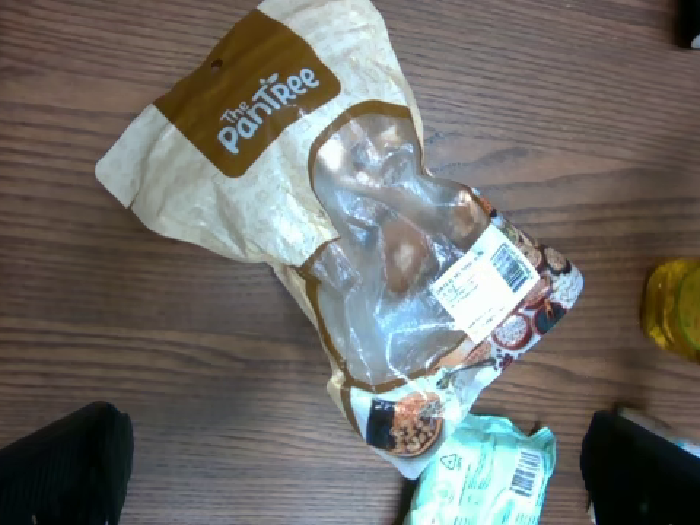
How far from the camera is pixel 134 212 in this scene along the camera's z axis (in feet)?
0.712

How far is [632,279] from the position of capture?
289 mm

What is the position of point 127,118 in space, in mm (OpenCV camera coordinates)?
(-111, -72, 236)

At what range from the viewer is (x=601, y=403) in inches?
11.51

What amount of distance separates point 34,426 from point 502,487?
0.816 feet

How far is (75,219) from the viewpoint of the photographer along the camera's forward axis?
235 millimetres

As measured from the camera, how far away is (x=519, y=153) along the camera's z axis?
27.1cm

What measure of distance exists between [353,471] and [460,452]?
6.1 centimetres

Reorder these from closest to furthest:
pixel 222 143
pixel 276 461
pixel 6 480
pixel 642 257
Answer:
pixel 6 480, pixel 222 143, pixel 276 461, pixel 642 257

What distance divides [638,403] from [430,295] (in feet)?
0.571

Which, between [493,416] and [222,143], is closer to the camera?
[222,143]

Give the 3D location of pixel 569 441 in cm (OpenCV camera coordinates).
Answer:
(13.6, 11.1, 29.1)

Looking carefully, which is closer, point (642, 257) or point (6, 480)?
point (6, 480)

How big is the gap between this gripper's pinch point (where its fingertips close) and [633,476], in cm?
5.1

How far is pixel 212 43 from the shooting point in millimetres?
240

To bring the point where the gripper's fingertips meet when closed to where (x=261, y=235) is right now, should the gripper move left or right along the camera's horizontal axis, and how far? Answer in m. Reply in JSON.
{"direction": "left", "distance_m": 0.038}

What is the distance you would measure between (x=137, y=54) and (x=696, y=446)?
0.351 meters

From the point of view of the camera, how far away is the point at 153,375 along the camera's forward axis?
0.247 metres

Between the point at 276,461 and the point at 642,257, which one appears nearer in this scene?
the point at 276,461

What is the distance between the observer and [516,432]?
274mm

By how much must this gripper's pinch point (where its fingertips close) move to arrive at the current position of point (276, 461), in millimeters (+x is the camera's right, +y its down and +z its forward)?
(-40, 76, 166)

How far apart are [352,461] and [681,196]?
25.8 cm

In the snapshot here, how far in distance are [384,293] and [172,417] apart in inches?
5.14

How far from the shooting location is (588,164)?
10.98 inches

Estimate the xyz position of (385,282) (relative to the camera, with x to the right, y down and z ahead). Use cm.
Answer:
(1.7, 1.0, 23.0)

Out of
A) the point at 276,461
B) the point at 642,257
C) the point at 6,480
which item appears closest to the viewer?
the point at 6,480

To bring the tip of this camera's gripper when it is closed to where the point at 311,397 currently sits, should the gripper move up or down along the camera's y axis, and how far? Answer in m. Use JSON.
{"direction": "down", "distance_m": 0.041}
